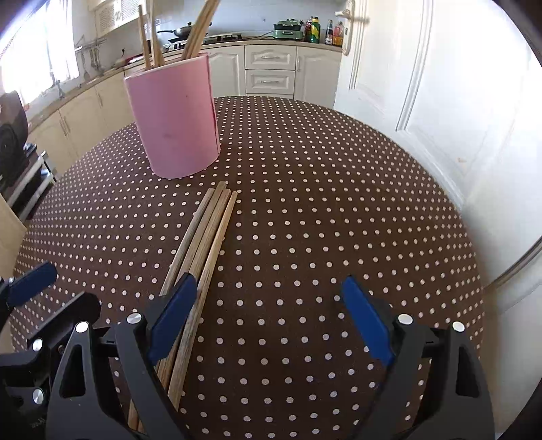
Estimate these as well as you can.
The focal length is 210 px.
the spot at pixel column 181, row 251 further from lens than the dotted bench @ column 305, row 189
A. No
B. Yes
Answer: A.
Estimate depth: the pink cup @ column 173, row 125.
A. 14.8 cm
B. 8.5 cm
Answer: A.
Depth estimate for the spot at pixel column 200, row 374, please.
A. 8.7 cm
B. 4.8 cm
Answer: A.
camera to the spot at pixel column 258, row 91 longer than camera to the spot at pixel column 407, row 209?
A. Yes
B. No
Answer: A.
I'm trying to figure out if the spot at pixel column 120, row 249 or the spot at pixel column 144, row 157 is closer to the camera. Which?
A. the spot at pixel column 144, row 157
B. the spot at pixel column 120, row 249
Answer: B.
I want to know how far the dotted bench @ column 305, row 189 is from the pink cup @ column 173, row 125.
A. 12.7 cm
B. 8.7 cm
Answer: A.
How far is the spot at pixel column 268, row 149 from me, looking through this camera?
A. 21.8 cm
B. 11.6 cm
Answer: A.
